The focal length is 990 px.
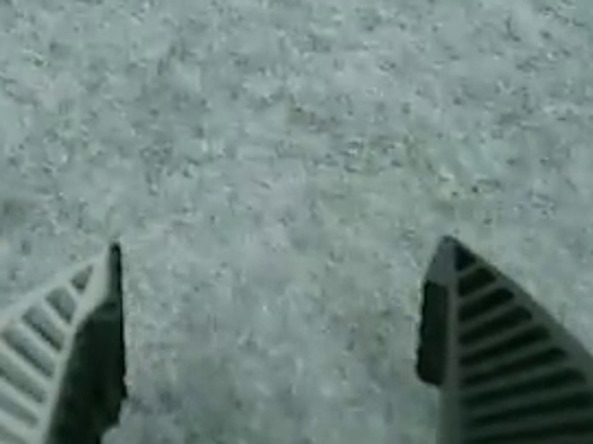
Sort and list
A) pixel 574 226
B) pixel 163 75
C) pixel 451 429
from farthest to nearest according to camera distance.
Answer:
pixel 574 226
pixel 163 75
pixel 451 429

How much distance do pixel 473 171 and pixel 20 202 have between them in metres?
0.11

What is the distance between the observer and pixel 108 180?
20.7 centimetres

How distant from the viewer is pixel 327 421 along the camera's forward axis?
0.20 meters

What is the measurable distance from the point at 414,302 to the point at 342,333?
0.76 inches

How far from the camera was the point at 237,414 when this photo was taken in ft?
0.64

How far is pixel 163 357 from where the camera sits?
0.640 feet

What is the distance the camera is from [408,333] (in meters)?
0.22

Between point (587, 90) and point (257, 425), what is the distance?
134mm

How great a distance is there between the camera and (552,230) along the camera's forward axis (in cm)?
24.2

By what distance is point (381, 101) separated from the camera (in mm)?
242

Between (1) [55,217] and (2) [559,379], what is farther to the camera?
(1) [55,217]

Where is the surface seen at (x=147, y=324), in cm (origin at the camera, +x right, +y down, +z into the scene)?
(-2.9, 2.0, 19.7)

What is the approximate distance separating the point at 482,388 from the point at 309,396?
10.2 centimetres

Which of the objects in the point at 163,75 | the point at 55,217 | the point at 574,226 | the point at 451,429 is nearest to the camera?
the point at 451,429

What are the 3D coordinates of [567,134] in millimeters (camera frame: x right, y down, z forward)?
(69, -23, 259)

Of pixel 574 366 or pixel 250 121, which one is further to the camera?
pixel 250 121

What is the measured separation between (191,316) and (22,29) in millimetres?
76

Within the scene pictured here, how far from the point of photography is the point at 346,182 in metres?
0.23

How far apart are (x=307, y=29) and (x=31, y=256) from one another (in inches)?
3.66

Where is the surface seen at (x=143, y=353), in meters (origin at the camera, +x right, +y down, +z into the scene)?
(-0.030, 0.025, 0.194)

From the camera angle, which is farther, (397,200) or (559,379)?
(397,200)

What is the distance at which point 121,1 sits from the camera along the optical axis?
229 millimetres
